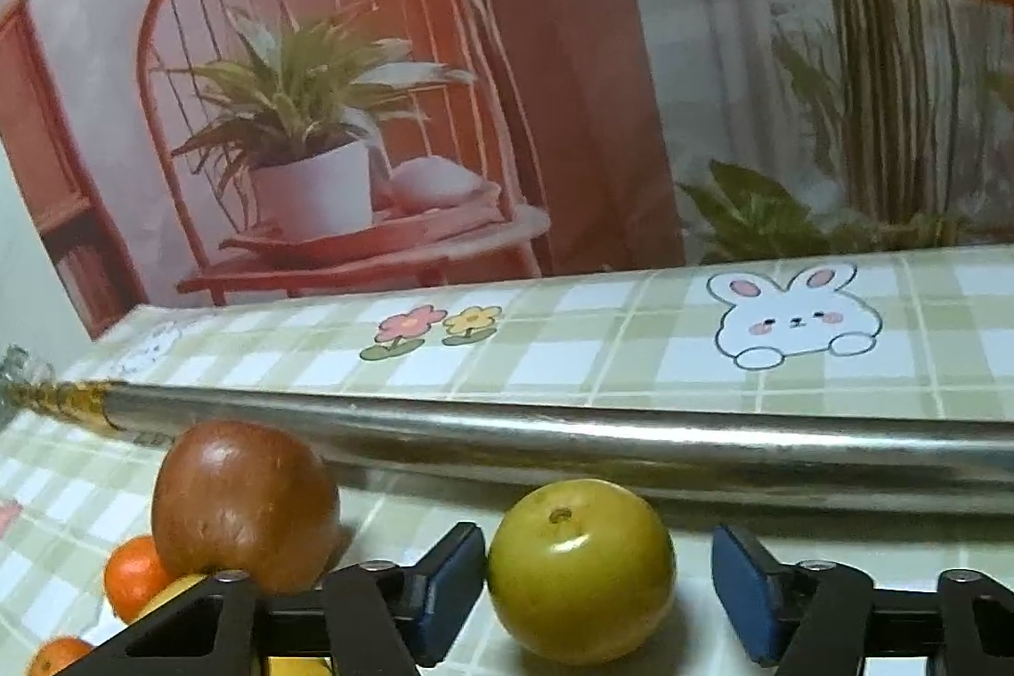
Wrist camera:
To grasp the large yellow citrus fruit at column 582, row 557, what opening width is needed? Around 3.9 cm, I'd say.
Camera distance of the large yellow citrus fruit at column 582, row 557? Roughly 12.7 cm.
